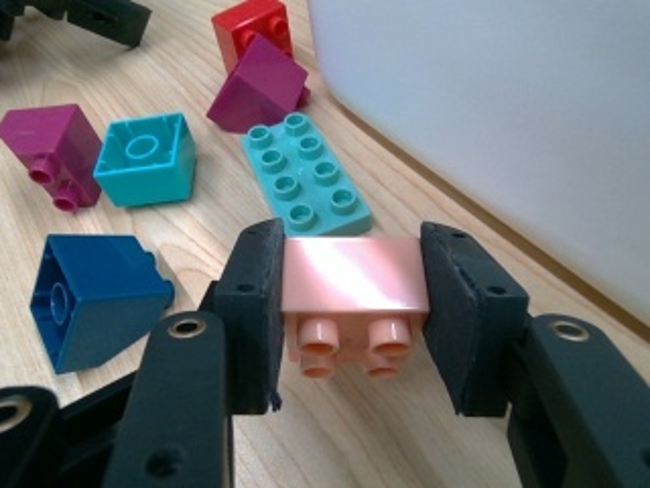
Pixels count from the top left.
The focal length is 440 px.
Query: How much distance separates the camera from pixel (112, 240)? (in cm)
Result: 15
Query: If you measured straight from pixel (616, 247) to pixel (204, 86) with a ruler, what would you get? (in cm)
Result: 20
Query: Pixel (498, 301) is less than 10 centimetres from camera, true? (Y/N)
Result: Y
